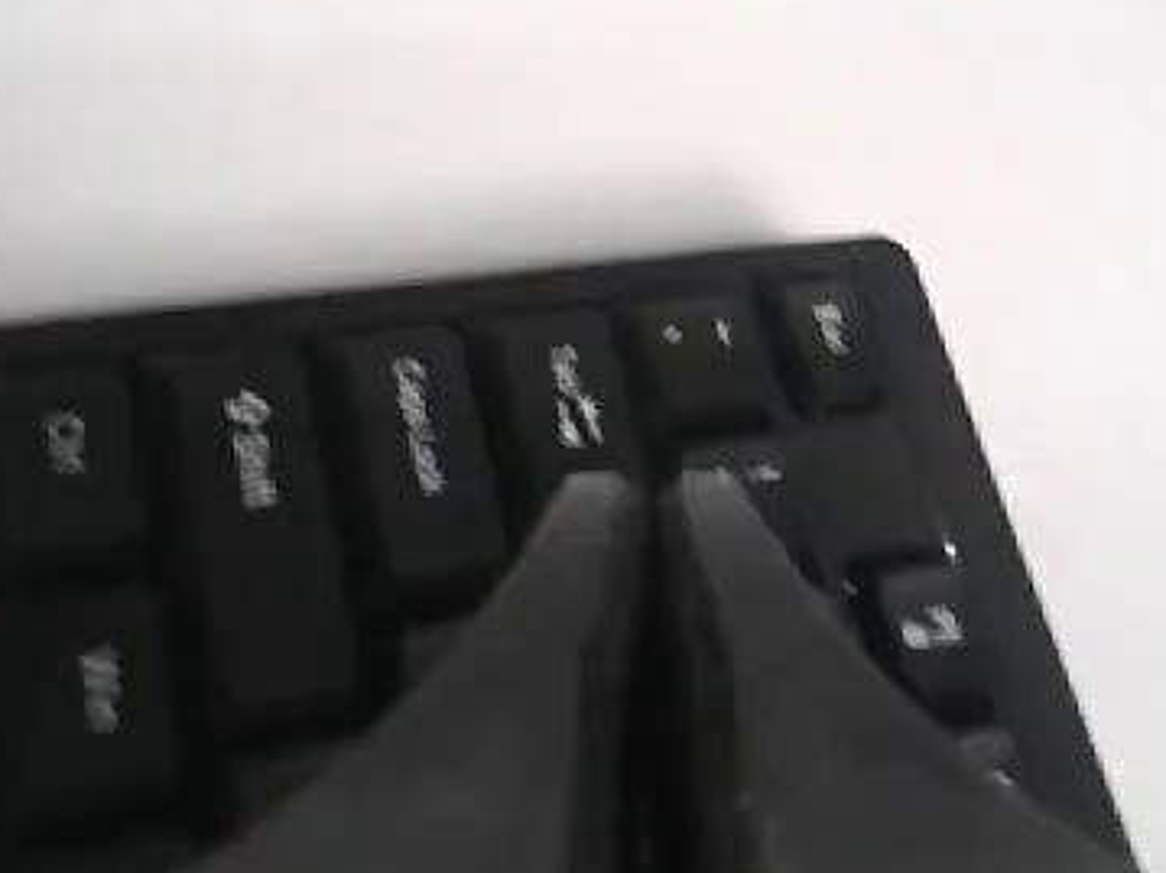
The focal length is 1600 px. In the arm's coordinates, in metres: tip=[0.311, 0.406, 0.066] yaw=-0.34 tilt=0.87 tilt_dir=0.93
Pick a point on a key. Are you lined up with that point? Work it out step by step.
Key: pixel (258, 569)
Going straight down, the gripper lands at: (403, 792)
Error right in the image ≈ -0.022 m
Error up in the image ≈ 0.019 m
Image right, in the arm's axes = (cos(yaw), sin(yaw)) = (cos(-0.34), sin(-0.34)) = (0.943, -0.333)
Image up, in the arm's axes = (-sin(yaw), cos(yaw)) = (0.333, 0.943)
Move = error right * image right + error up * image up = -0.022 * (0.943, -0.333) + 0.019 * (0.333, 0.943) = (-0.014, 0.025) m
Goal = tip + move = (0.311, 0.406) + (-0.014, 0.025) = (0.297, 0.431) m
Length of the move = sqrt((-0.014)^2 + 0.025^2) = 0.029 m
Lined up (within 0.02 m)? 0.029 >= 0.02, so no
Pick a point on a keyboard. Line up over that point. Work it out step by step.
Keyboard: pixel (115, 569)
Going straight down, the gripper lands at: (403, 792)
Error right in the image ≈ -0.036 m
Error up in the image ≈ 0.018 m
Image right, in the arm's axes = (cos(yaw), sin(yaw)) = (cos(-0.34), sin(-0.34)) = (0.943, -0.333)
Image up, in the arm's axes = (-sin(yaw), cos(yaw)) = (0.333, 0.943)
Move = error right * image right + error up * image up = -0.036 * (0.943, -0.333) + 0.018 * (0.333, 0.943) = (-0.028, 0.029) m
Goal = tip + move = (0.311, 0.406) + (-0.028, 0.029) = (0.283, 0.435) m
Length of the move = sqrt((-0.028)^2 + 0.029^2) = 0.040 m
Lined up already (within 0.02 m)? 0.040 >= 0.02, so no
